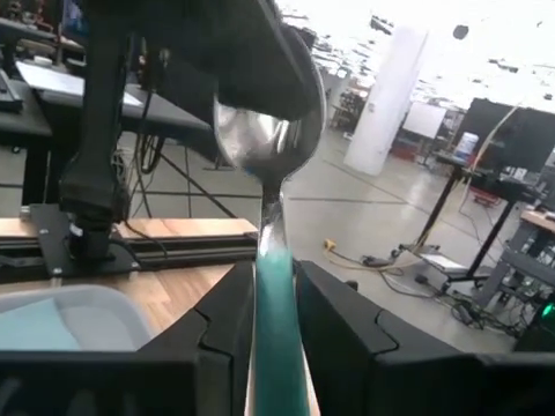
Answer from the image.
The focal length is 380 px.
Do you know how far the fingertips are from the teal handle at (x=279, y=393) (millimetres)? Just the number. 33
